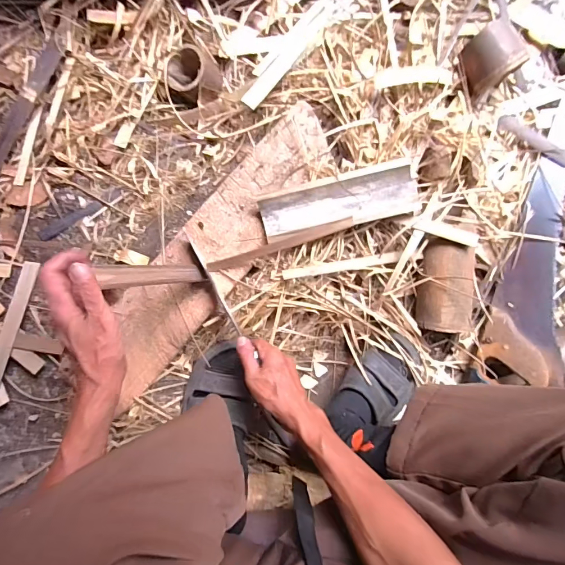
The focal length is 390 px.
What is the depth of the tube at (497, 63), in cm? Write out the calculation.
Edge pixels: (467, 87), (524, 41)
Actual span ≈ 11.6 cm
Apparent span = √((524 − 467)² + (87 − 41)²) = 73 px
Depth = focal length × actual span / apparent span = 390 × 11.6 / 73 = 62.0 cm
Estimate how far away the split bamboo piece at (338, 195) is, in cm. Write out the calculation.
Edge pixels: (261, 221), (416, 183)
Actual span ≈ 23.7 cm
Apparent span = √((416 − 261)² + (221 − 183)²) = 160 px
Depth = focal length × actual span / apparent span = 390 × 23.7 / 160 = 57.8 cm
